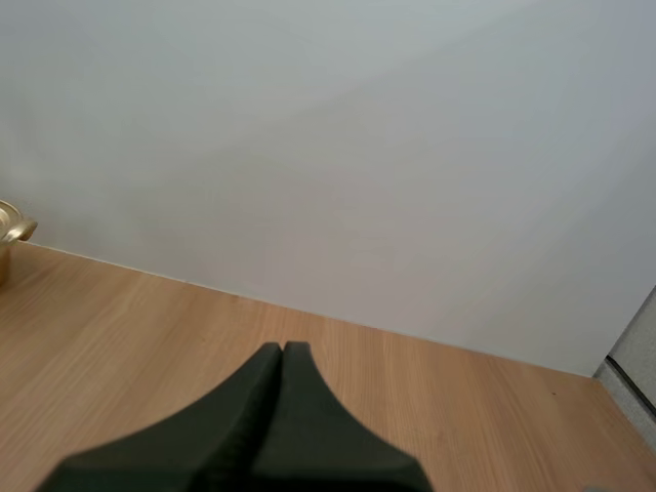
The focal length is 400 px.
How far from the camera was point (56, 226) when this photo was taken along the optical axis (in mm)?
541

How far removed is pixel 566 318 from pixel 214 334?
46.9 cm

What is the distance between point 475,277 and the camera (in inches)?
20.60

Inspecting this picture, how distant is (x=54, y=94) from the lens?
18.09 inches

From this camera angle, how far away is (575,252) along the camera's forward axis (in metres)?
0.499

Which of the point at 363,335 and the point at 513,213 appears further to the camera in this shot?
the point at 363,335

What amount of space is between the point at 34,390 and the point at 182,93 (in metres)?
0.335

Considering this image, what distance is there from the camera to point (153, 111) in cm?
45.9

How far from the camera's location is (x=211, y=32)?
0.416 m

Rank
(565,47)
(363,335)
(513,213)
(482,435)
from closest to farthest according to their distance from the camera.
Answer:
(565,47) < (482,435) < (513,213) < (363,335)

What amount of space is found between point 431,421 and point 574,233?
28.9 centimetres

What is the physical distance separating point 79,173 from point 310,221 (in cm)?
30.1

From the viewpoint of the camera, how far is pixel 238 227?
1.697 feet

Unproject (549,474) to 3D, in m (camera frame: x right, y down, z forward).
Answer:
(0.231, 0.237, 0.415)

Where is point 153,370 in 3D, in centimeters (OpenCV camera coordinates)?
(-18.6, 12.7, 41.5)

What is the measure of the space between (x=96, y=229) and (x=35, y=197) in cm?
8.7

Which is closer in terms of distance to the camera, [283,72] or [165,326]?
[283,72]

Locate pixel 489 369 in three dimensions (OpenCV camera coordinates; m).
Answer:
(0.220, 0.166, 0.548)

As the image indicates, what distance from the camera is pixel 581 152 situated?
0.445m

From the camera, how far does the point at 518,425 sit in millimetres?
465

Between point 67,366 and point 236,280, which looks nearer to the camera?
point 67,366

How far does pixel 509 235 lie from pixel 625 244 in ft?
0.476

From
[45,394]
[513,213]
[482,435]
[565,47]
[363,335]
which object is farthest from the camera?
[363,335]
